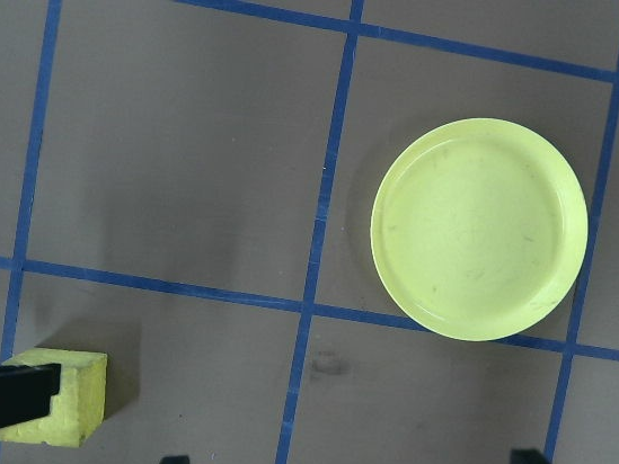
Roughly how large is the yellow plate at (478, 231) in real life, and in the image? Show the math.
Real span: about 18.6 cm
Edges: (479, 118), (479, 339)
Span in the image = 339 - 118 = 221 px
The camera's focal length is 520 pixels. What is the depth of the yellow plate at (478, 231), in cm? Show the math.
Distance from the camera = focal length * real span / span in the image = 520 * 18.6 / 221 = 43.8 cm
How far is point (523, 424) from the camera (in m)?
0.469
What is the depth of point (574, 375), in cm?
46.8
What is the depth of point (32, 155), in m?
0.428
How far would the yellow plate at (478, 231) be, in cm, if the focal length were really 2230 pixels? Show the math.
Distance from the camera = focal length * real span / span in the image = 2230 * 18.6 / 221 = 187.7 cm
